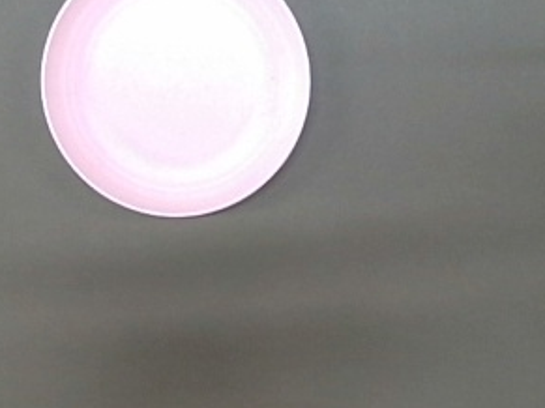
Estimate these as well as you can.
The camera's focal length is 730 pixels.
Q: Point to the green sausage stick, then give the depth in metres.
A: I don't see any green sausage stick in this image.
Q: If you measured straight from the pink plate located at (175, 79) to point (216, 102) with a ruler, what would you get?
A: I get 0.035 m.
